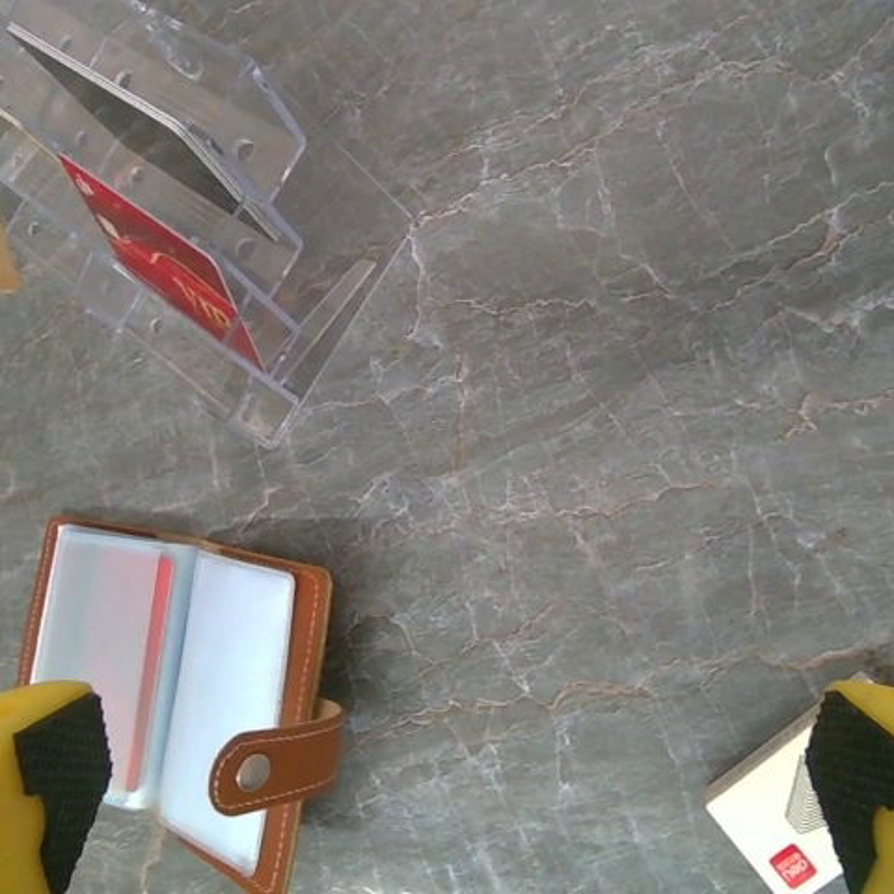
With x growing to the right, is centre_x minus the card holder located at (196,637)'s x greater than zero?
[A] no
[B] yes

B

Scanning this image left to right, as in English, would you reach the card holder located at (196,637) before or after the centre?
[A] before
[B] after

A

